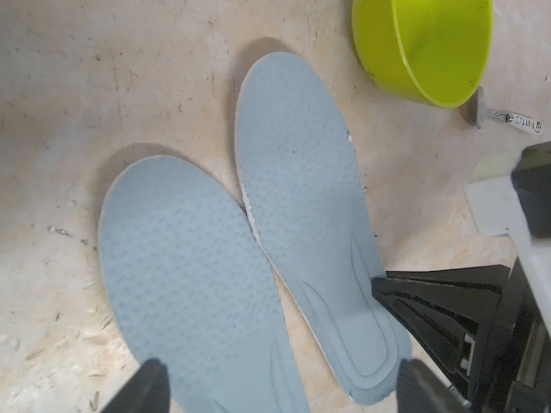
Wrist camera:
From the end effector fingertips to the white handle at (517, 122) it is 41.4 cm.
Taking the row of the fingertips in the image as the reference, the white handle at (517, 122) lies above it.
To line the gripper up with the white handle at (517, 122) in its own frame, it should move 27.4 cm to the right and 4.6 cm down.
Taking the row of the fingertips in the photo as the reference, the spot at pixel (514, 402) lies below it.
